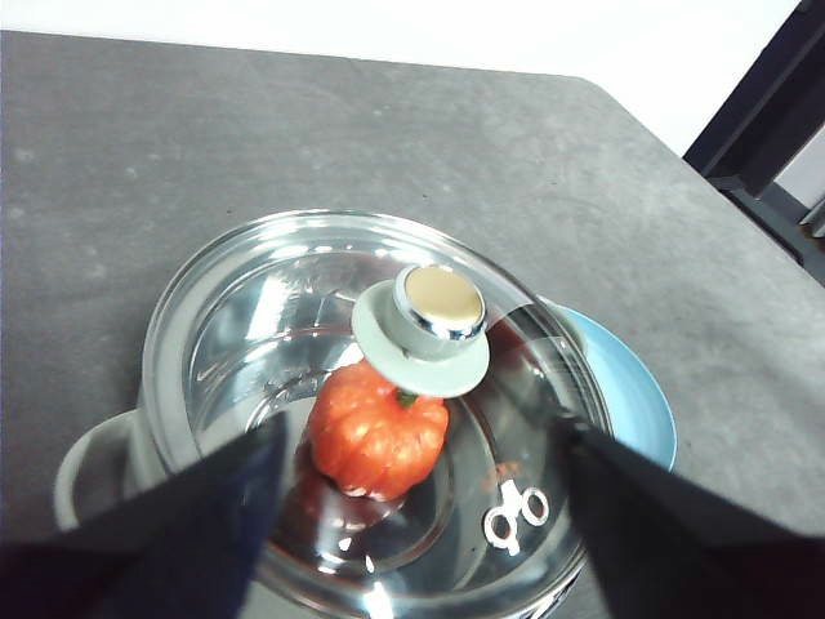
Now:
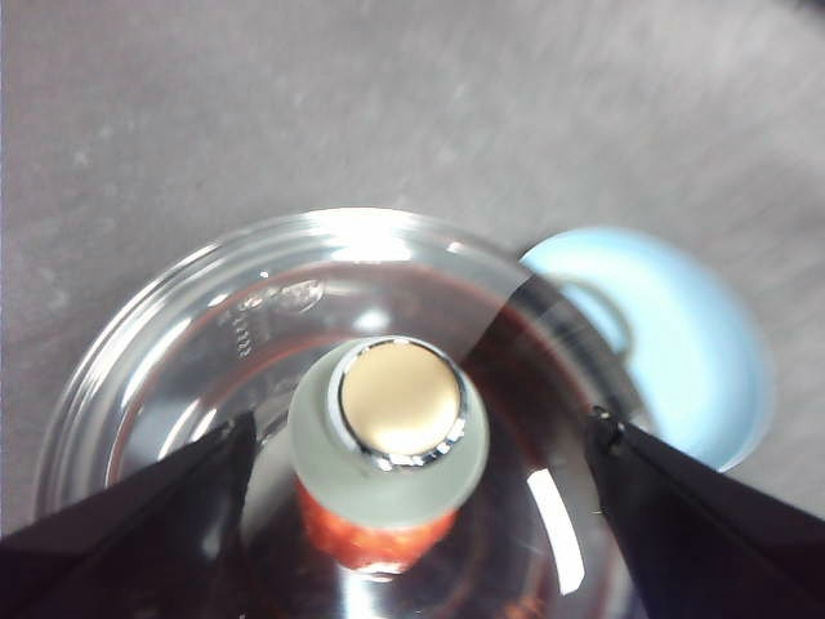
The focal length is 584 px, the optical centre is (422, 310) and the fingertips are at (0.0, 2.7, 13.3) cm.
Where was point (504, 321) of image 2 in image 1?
[503, 331]
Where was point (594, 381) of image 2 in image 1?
[569, 397]
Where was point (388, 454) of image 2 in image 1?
[437, 326]
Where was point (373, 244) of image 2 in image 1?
[406, 245]
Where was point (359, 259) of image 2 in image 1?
[391, 255]
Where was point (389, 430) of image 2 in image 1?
[436, 315]
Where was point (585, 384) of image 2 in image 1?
[562, 398]
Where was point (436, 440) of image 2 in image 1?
[466, 327]
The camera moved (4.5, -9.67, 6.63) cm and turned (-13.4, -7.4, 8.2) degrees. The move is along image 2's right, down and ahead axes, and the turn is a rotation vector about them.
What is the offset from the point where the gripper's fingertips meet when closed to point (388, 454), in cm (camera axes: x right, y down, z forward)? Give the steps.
Same point in image 1: (437, 326)
Lens distortion: small
Corrected for the turn = (437, 326) rotated by (13.4, 7.4, -8.2) degrees = (507, 179)
Disparity in y = 179 − 454 = -275 px
Pixels from centre = 179 − 310 = -131 px
Depth = (focal length × move down − pixels from centre × move ahead) / disparity = (584 × (-9.67) − (-131) × 6.63) / (-275) = (-5647.28 − (-868.53)) / (-275) = -4778.75 / (-275) = 17.4 cm
Right of the camera = (x − centre x) × depth / focal length = (388 − 422) × 17.4 / 584 = -1.0 cm
Down from the camera = (y − centre y) × depth / focal length = (454 − 310) × 17.4 / 584 = 4.3 cm
Offset = (right, down, depth) − fingertips = (-1.0, 4.3, 17.4) − (0.0, 2.7, 13.3) = (-1.0, 1.6, 4.1) cm
If I closed now, would that point be between the fingertips? no
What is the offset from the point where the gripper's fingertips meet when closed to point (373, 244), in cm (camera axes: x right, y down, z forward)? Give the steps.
Same point in image 1: (406, 245)
Lens distortion: small
Corrected for the turn = (406, 245) rotated by (13.4, 7.4, -8.2) degrees = (463, 98)
Disparity in y = 98 − 244 = -146 px
Pixels from centre = 98 − 310 = -212 px
Depth = (focal length × move down − pixels from centre × move ahead) / disparity = (584 × (-9.67) − (-212) × 6.63) / (-146) = (-5647.28 − (-1405.56)) / (-146) = -4241.72 / (-146) = 29.1 cm
Right of the camera = (x − centre x) × depth / focal length = (373 − 422) × 29.1 / 584 = -2.4 cm
Down from the camera = (y − centre y) × depth / focal length = (244 − 310) × 29.1 / 584 = -3.3 cm
Offset = (right, down, depth) − fingertips = (-2.4, -3.3, 29.1) − (0.0, 2.7, 13.3) = (-2.4, -6.0, 15.8) cm
If I closed now, would that point be between the fingertips? no
